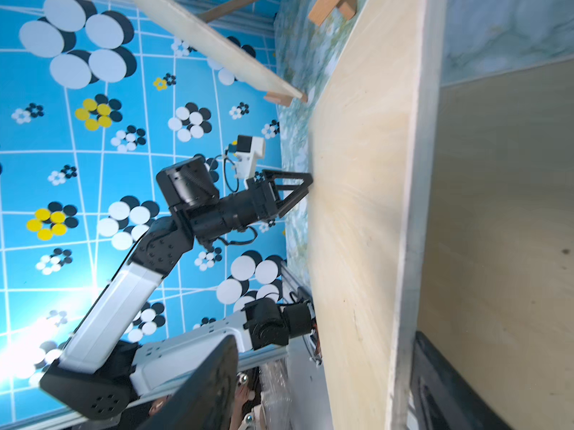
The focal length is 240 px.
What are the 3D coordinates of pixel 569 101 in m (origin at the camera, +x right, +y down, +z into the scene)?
(0.153, -0.058, 0.111)

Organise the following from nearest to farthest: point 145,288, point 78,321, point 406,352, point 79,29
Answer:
point 406,352, point 145,288, point 79,29, point 78,321

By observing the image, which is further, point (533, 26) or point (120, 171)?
point (120, 171)

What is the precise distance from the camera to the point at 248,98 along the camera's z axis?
76.8 cm

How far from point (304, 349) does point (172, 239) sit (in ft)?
1.328

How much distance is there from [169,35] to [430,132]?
854 millimetres

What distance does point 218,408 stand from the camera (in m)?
0.087

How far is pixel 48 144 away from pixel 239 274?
570mm

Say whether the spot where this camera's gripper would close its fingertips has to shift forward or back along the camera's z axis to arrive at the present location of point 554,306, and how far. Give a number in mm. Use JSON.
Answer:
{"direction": "forward", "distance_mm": 27}

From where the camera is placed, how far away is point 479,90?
0.514ft

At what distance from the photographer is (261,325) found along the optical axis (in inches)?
19.14

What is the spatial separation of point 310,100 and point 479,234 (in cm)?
40.2

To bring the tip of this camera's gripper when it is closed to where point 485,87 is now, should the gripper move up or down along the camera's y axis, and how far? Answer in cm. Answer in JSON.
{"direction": "up", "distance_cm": 13.4}

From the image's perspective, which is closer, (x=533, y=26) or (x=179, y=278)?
(x=533, y=26)

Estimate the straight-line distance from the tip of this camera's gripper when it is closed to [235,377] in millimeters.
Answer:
36

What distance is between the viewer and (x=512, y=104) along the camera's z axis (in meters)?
0.138

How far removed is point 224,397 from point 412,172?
0.097 meters

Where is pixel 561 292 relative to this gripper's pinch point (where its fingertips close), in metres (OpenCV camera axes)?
(0.143, -0.008, 0.023)

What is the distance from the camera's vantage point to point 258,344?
0.486m

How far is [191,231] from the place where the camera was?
40.2 cm

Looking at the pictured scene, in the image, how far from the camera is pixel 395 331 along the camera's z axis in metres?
0.080

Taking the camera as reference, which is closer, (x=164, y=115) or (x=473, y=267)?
(x=473, y=267)

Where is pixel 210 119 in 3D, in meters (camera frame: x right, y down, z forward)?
(-0.223, -0.271, 0.749)

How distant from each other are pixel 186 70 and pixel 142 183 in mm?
324

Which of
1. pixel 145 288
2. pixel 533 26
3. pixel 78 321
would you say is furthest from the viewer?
pixel 78 321

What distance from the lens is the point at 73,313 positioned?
72.3 cm

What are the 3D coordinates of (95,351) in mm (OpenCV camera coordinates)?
(-283, 191, 401)
